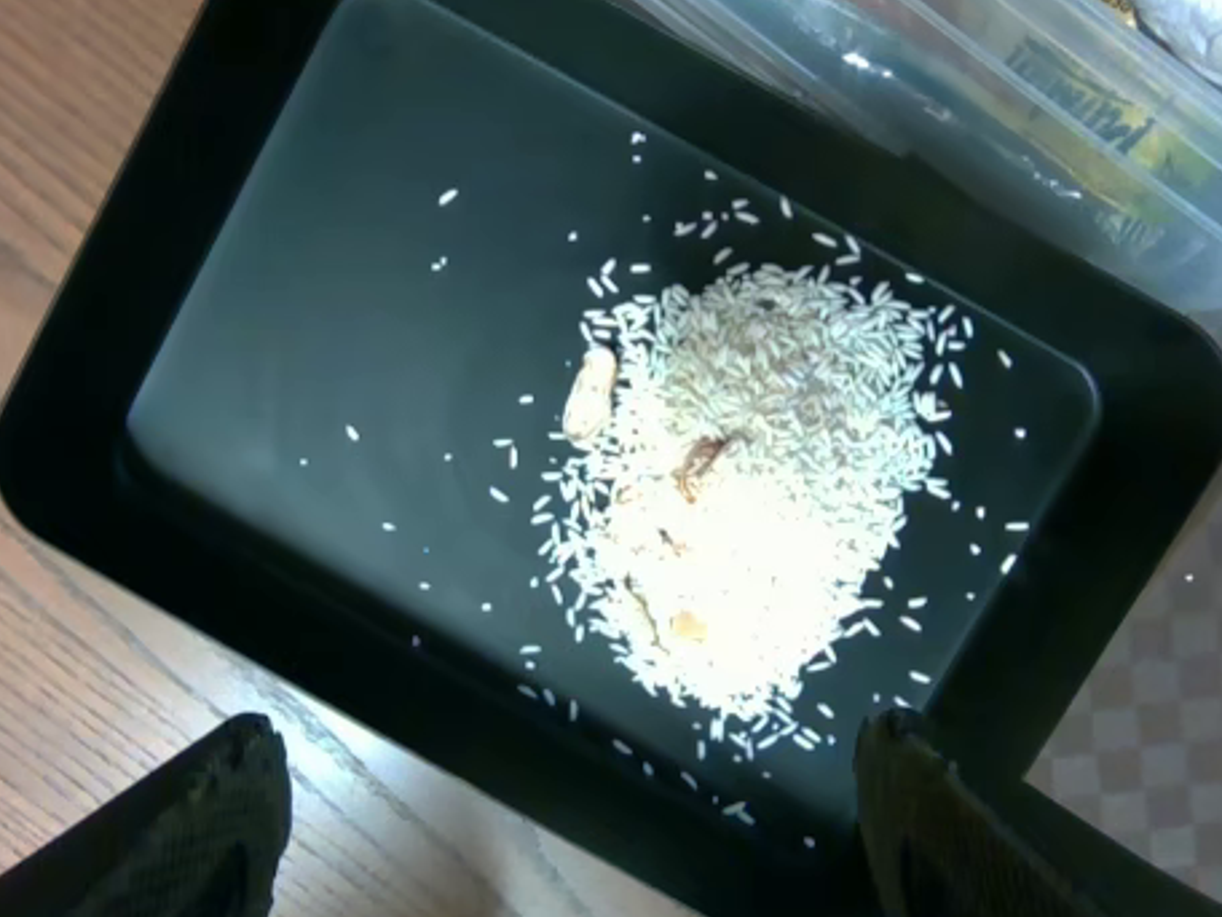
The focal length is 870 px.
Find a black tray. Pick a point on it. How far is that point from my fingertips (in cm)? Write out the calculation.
Where the fingertips would meet: pixel (555, 758), depth: about 9.5 cm
Black tray: pixel (186, 470), depth: about 25.9 cm
Ahead = object depth - fingertip depth = 25.9 - 9.5 = 16.4 cm
Right of the fingertips: about -11.2 cm
Down from the fingertips: about -2.8 cm
Straight-line distance = sqrt(ahead^2 + right^2 + down^2) = sqrt(16.4^2 + (-11.2)^2 + (-2.8)^2) = 20.1 cm
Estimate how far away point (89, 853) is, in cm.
6.5
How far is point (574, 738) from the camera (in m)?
0.257
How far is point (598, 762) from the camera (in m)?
0.255
